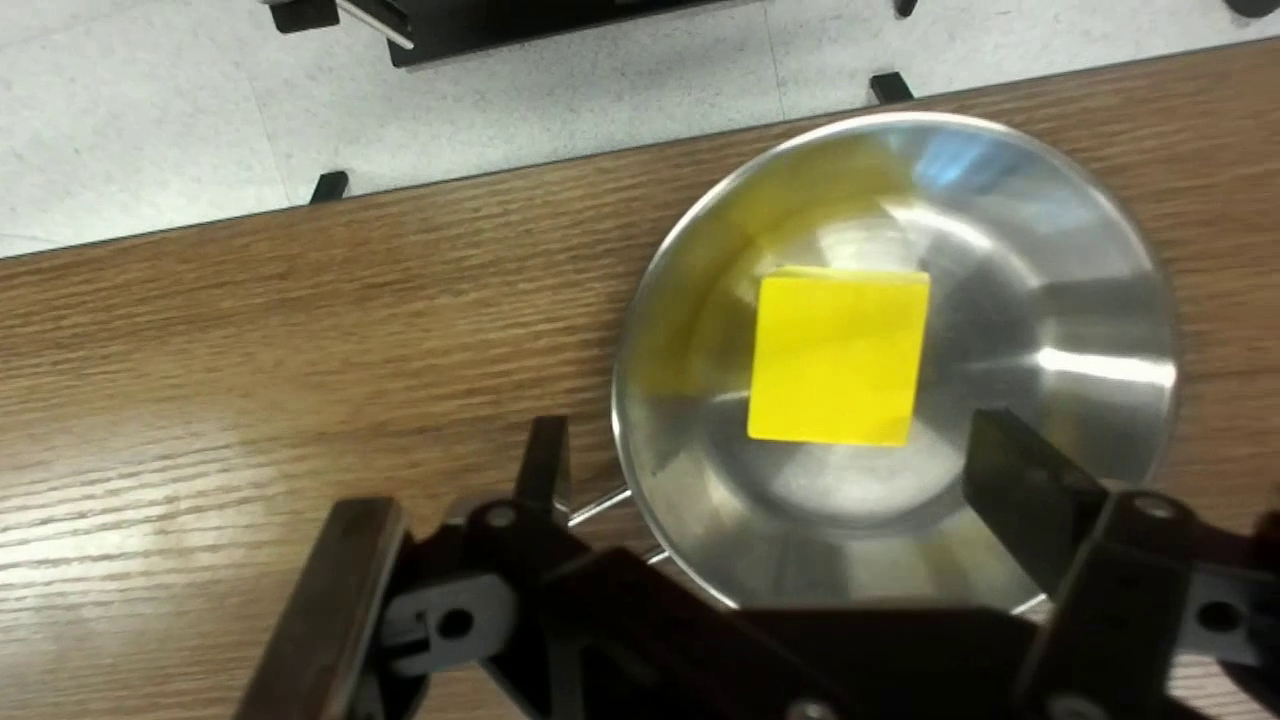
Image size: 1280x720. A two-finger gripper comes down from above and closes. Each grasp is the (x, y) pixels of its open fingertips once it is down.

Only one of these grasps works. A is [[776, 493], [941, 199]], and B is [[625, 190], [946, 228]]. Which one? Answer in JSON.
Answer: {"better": "A", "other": "slips"}

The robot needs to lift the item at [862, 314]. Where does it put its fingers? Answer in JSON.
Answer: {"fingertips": [[706, 342], [938, 349]]}

